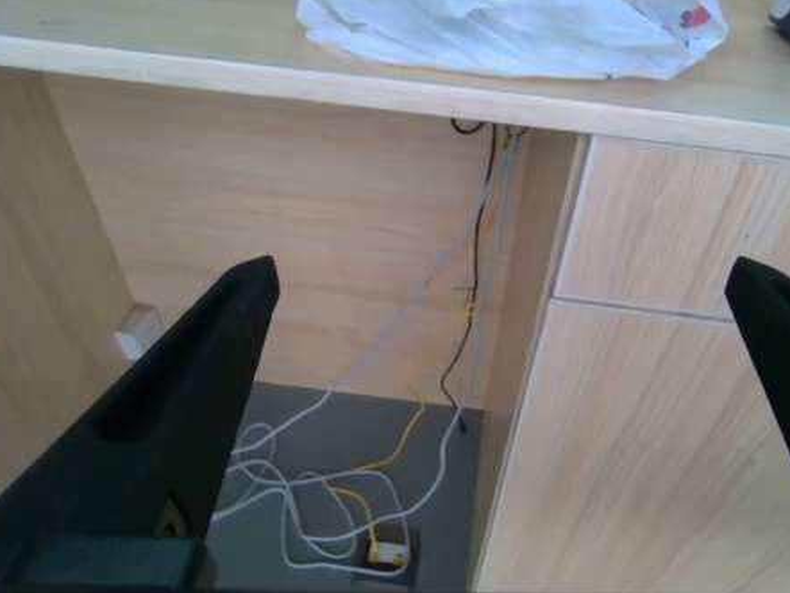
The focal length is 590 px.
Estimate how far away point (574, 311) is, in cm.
40.6
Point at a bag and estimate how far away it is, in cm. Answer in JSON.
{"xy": [601, 22], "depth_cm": 27.3}
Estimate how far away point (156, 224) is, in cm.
104.1
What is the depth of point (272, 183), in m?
0.956
